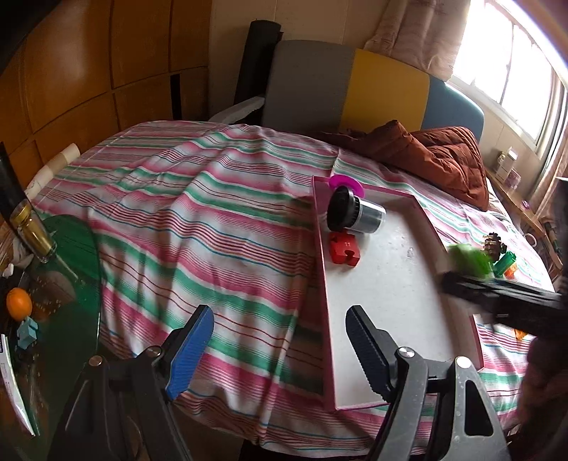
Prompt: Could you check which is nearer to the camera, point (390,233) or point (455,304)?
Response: point (455,304)

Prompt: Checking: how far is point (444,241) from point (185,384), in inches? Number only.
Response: 15.6

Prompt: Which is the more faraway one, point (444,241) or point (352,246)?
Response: point (444,241)

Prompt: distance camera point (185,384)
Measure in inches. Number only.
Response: 2.8

